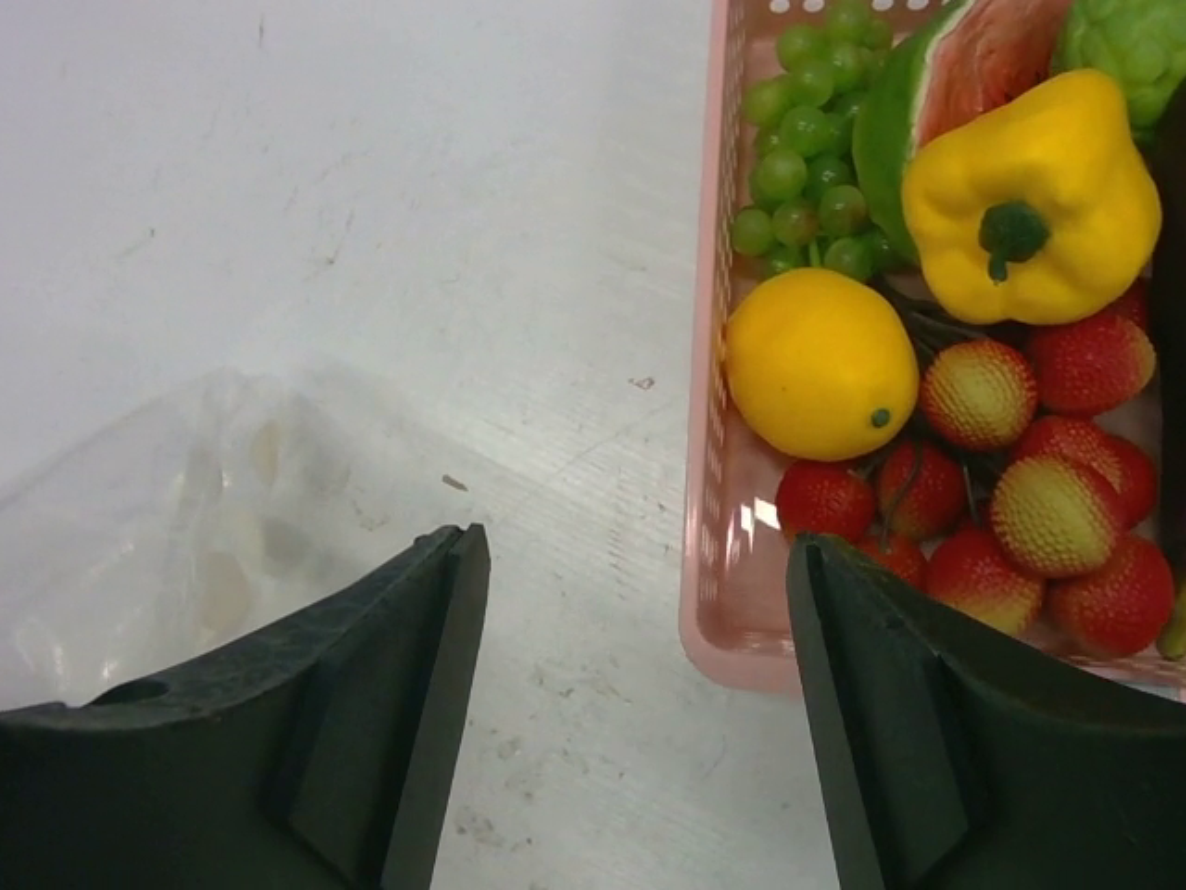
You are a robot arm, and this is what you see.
Query: If something is placed just left of the pepper at x=1029, y=193 in the picture, is it on the side of the pepper at x=1029, y=193 that faces the yellow round fruit at x=821, y=360?
Result: yes
Query: If the image were mirrored left-to-right, which side would the yellow round fruit at x=821, y=360 be on relative to the pepper at x=1029, y=193, right or left?
Result: right
